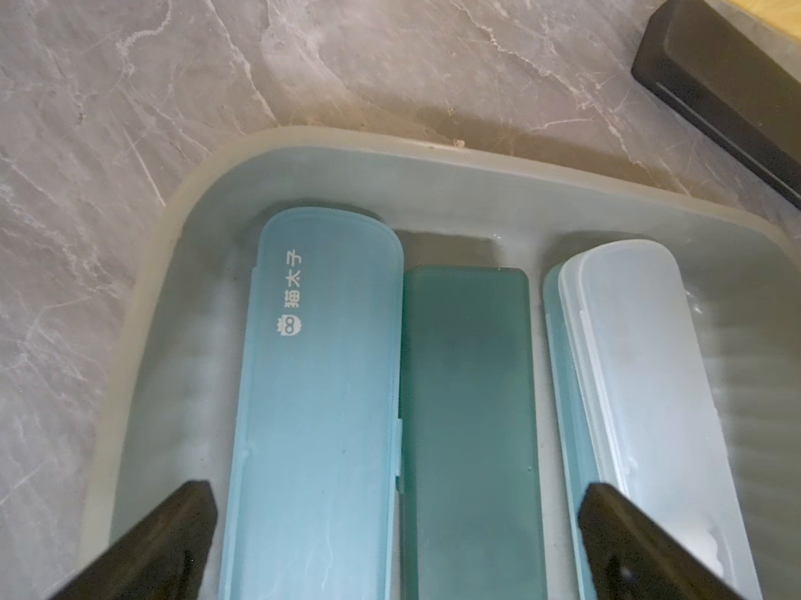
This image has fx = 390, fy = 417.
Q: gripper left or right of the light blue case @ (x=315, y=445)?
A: Right
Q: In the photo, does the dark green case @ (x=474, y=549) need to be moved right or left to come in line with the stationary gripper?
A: Left
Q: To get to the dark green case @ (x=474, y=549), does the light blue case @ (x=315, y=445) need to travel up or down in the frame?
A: Down
